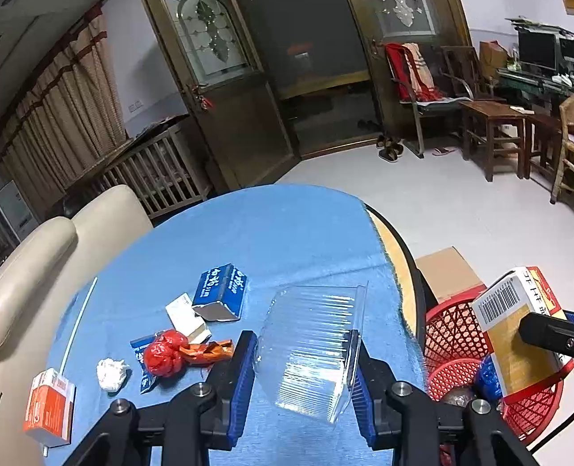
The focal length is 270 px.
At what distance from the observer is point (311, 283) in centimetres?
39.6

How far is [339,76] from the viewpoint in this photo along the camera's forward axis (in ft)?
7.24

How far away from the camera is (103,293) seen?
0.60 meters

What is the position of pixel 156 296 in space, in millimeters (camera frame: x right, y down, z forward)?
(-270, 124, 502)

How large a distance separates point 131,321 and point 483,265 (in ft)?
4.23

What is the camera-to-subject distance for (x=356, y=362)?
0.09 m

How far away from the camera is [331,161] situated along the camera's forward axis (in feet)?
7.66

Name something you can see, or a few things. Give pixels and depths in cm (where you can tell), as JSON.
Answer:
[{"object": "orange box", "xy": [47, 410]}, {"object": "basket", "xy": [453, 341], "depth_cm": 35.2}, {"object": "red wrapper", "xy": [168, 354], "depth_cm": 30.1}, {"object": "blue-clothed table", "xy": [279, 239], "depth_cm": 52.0}, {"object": "blue carton", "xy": [221, 292], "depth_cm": 38.3}, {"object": "straw", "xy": [77, 323], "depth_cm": 53.1}]

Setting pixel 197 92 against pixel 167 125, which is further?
pixel 167 125

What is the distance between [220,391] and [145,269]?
63.6 cm

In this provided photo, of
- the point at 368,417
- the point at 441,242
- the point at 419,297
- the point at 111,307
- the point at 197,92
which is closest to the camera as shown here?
the point at 368,417

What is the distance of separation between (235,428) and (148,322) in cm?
46.2

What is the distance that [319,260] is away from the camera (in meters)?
0.43

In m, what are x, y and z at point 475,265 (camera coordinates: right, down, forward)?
(0.833, 0.119, 0.986)

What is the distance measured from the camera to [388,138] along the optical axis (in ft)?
7.41

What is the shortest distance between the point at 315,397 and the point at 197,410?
0.05 meters

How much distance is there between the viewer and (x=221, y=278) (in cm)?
40.9

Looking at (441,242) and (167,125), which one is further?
(167,125)
